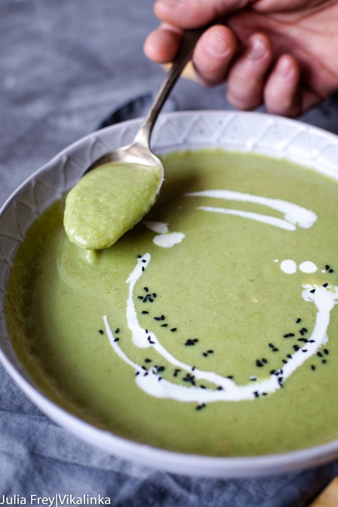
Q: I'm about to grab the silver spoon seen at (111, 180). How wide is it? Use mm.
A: 32
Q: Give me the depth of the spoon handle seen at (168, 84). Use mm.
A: 373
